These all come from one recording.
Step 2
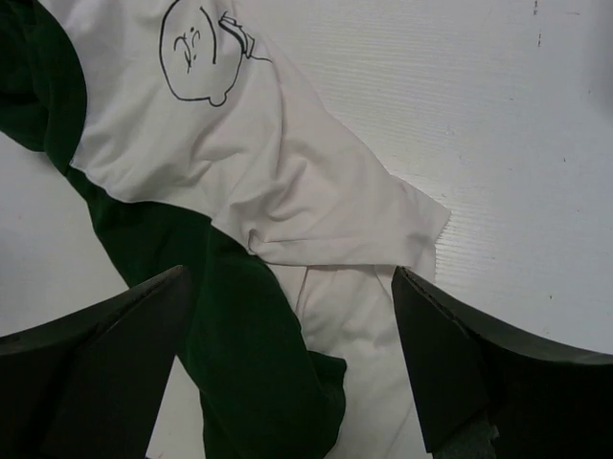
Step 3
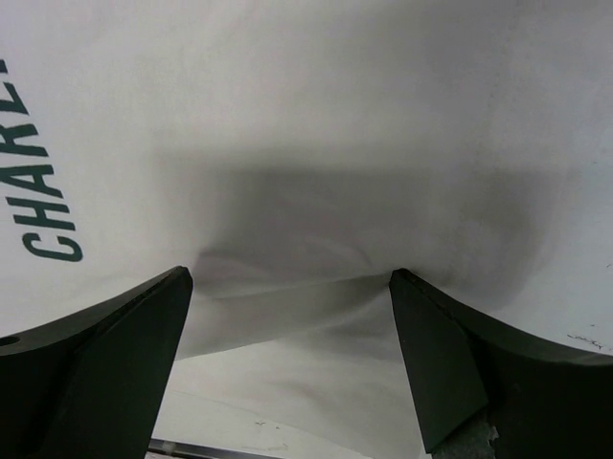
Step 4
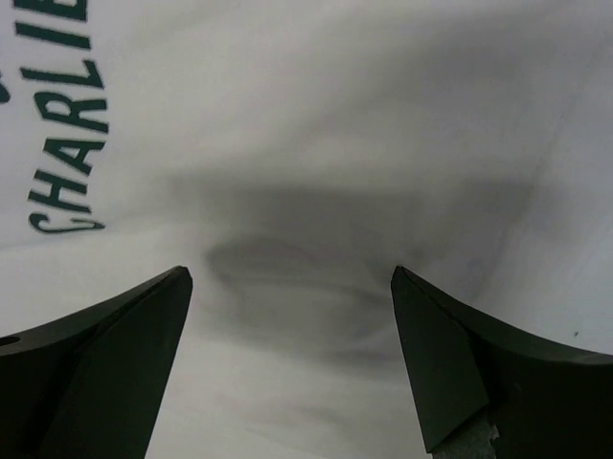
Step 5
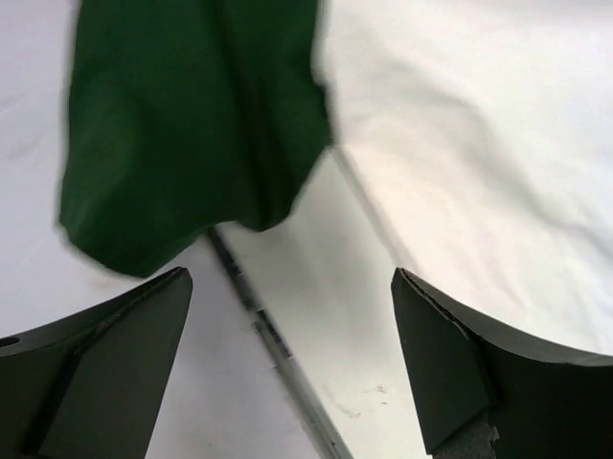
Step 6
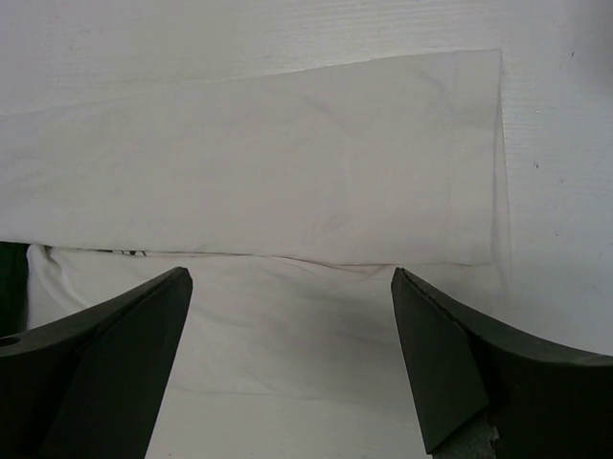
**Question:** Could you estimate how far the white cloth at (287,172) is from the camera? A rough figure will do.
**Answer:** Looking through the camera, the white cloth at (287,172) is about 27cm away.

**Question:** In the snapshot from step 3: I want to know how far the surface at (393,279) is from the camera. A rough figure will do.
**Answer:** The distance between the camera and the surface at (393,279) comes out to 15cm.

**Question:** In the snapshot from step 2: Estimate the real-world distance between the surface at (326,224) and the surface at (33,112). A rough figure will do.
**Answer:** The real-world distance between the surface at (326,224) and the surface at (33,112) is approximately 27cm.

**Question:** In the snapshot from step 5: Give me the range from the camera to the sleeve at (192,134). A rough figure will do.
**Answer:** The sleeve at (192,134) has a depth from the camera of 19cm.

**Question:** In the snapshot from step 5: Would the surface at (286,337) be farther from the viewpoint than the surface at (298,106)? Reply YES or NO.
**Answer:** YES.

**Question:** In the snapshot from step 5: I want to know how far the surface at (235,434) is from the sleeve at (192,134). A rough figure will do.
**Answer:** The real-world distance between the surface at (235,434) and the sleeve at (192,134) is approximately 22cm.

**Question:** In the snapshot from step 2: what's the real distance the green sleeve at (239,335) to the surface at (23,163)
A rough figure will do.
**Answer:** The green sleeve at (239,335) and the surface at (23,163) are 32cm apart.

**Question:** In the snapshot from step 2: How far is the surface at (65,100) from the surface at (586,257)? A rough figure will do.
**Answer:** The direct distance between the surface at (65,100) and the surface at (586,257) works out to 44cm.

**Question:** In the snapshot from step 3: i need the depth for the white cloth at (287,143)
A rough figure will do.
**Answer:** By my estimate, the white cloth at (287,143) is 12cm from the camera.

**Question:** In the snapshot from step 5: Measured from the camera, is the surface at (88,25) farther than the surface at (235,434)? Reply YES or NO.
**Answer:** NO.

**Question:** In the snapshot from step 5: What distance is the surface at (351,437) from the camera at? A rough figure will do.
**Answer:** The scene depth at the surface at (351,437) is 27cm.

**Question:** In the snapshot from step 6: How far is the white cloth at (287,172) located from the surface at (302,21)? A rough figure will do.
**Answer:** The distance separating the white cloth at (287,172) and the surface at (302,21) is roughly 10cm.

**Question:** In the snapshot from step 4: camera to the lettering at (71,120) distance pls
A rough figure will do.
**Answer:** Along the camera's viewing axis, the lettering at (71,120) is 14cm out.

